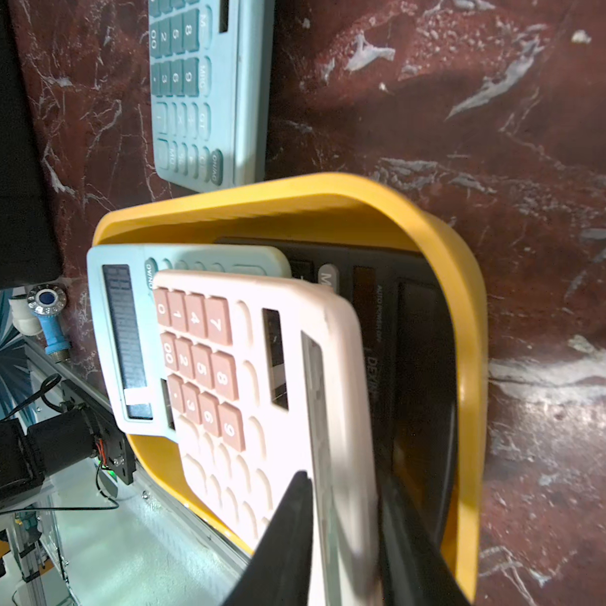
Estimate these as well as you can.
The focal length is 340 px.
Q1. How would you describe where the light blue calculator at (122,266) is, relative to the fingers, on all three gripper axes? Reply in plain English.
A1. The three-part move needed to put the fingertips on the light blue calculator at (122,266) is 132 mm left, 13 mm up and 126 mm forward.

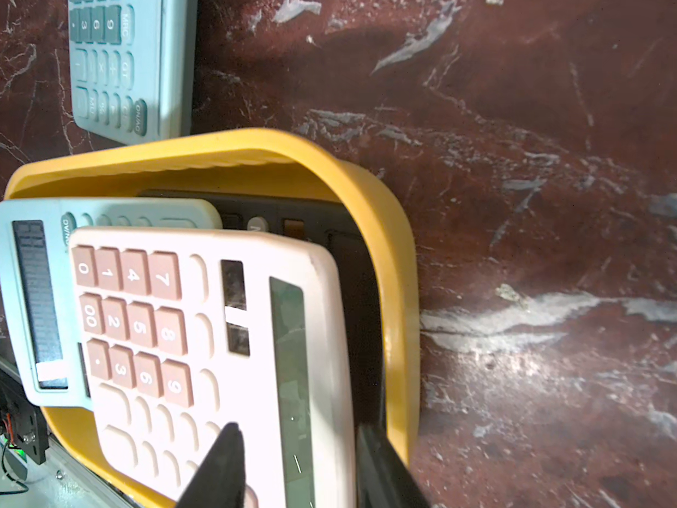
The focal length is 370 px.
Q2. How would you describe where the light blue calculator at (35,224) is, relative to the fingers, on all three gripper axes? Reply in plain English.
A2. The three-part move needed to put the fingertips on the light blue calculator at (35,224) is 150 mm left, 1 mm up and 125 mm forward.

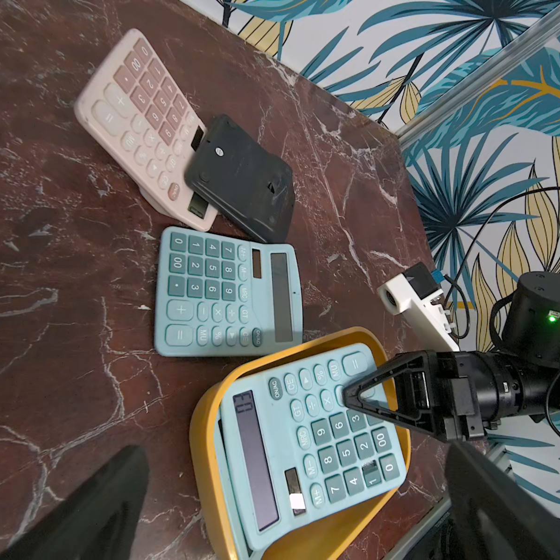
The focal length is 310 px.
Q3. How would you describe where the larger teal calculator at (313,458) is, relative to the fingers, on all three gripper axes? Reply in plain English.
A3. The three-part move needed to put the fingertips on the larger teal calculator at (313,458) is 15 mm right, 158 mm down and 111 mm forward.

